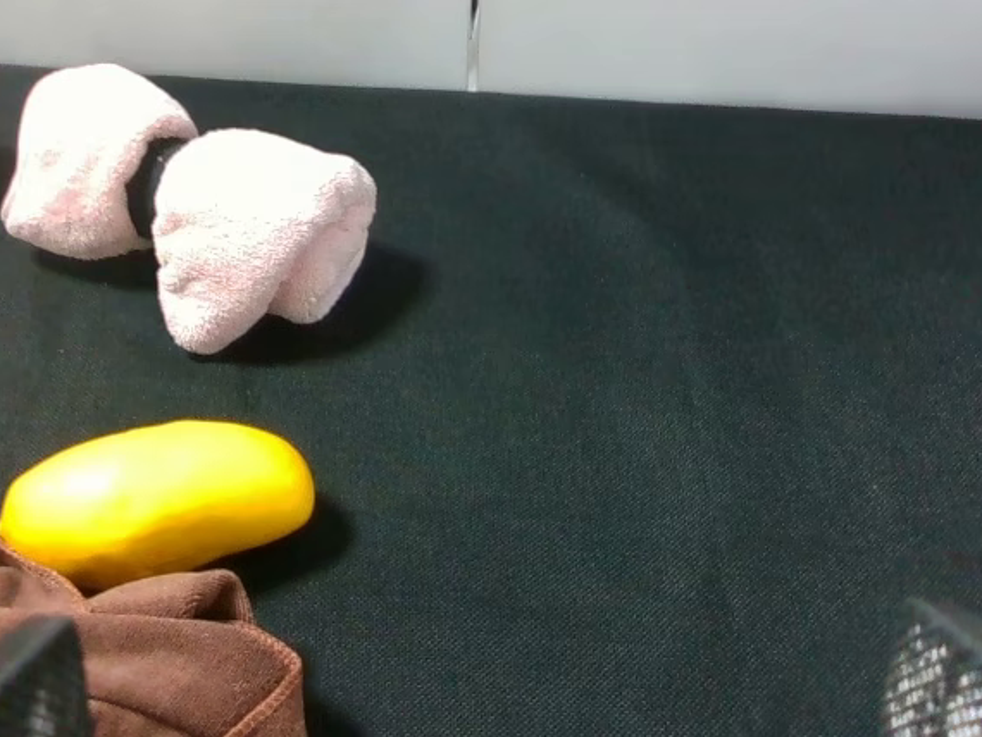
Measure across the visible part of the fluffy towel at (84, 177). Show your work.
True size ≈ 10.0 cm
Opposite edges: (52, 251), (130, 73)
Size in pixels = √((130 - 52)² + (251 - 73)²) = 194 px
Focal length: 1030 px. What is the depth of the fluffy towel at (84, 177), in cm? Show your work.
Distance from the camera = focal length × true size / size in pixels = 1030 × 10.0 / 194 = 53.1 cm
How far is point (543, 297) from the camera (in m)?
0.553
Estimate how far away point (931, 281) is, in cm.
56.5
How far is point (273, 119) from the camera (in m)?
0.655
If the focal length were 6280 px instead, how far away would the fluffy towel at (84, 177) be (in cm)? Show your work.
Distance from the camera = focal length × true size / size in pixels = 6280 × 10.0 / 194 = 323.7 cm
